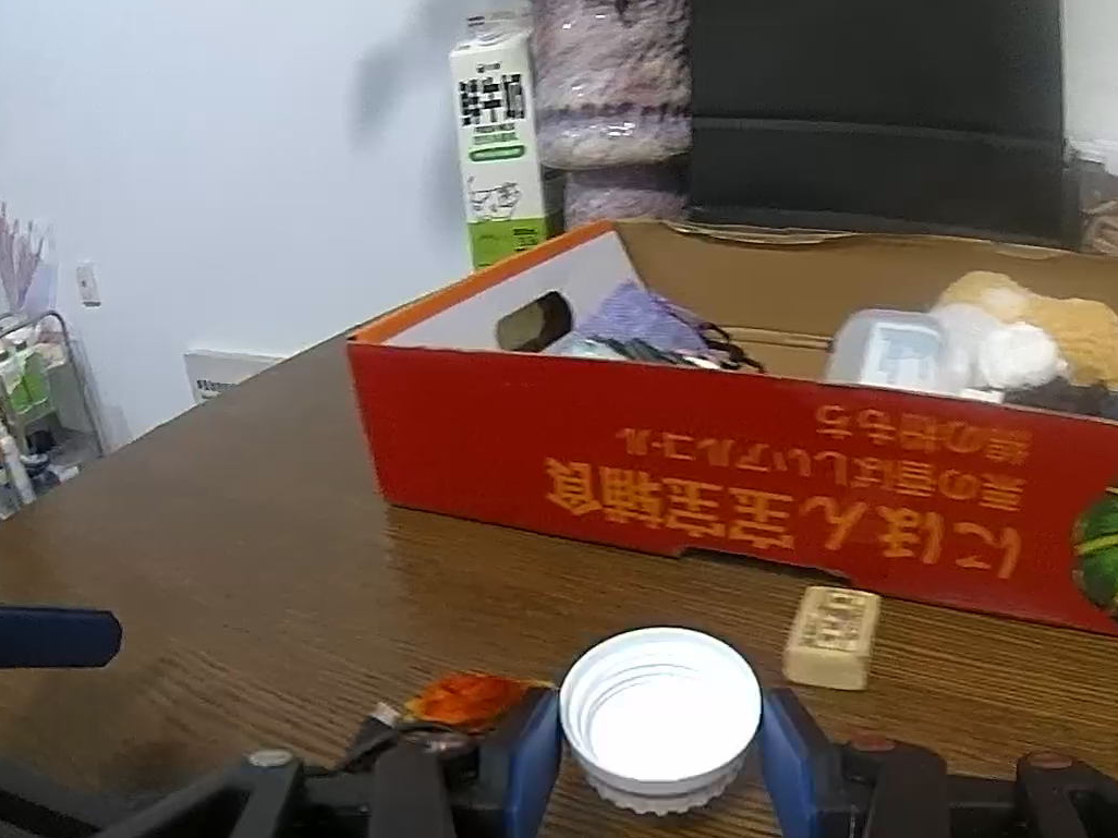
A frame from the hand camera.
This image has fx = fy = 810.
Numbering the items starting from the image's right edge, which gets number 1, the white bottle cap located at (x=659, y=716) or the small beige block located at (x=830, y=651)? Answer in JSON.

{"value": "the small beige block"}

After a horizontal mirror of the image, is the white bottle cap located at (x=659, y=716) found to the left or right of the small beige block located at (x=830, y=651)? Answer in JSON.

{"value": "right"}

